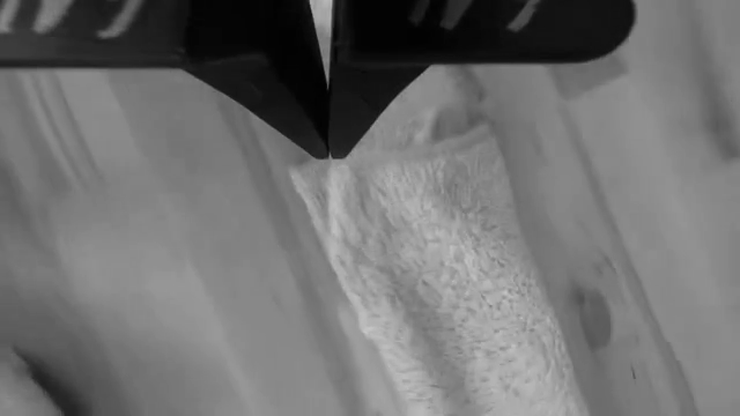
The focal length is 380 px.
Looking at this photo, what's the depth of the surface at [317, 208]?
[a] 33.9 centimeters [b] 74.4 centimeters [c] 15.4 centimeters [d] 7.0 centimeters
[c] 15.4 centimeters
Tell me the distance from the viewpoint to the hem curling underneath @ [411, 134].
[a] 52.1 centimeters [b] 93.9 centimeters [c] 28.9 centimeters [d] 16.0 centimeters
[d] 16.0 centimeters
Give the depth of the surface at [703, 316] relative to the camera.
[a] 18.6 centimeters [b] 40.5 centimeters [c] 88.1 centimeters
[a] 18.6 centimeters
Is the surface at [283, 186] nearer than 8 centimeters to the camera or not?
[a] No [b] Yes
[a] No
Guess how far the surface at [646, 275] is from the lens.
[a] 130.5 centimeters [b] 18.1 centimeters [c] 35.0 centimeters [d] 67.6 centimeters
[b] 18.1 centimeters
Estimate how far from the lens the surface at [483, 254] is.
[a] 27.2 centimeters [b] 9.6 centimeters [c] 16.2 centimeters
[c] 16.2 centimeters
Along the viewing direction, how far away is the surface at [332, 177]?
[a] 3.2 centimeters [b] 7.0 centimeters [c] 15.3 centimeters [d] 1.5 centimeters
[c] 15.3 centimeters
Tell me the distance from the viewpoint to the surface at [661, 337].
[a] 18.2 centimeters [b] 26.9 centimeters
[a] 18.2 centimeters
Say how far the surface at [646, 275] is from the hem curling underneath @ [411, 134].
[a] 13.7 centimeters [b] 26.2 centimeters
[a] 13.7 centimeters
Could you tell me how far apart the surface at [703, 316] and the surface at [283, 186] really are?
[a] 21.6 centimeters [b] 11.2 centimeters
[a] 21.6 centimeters
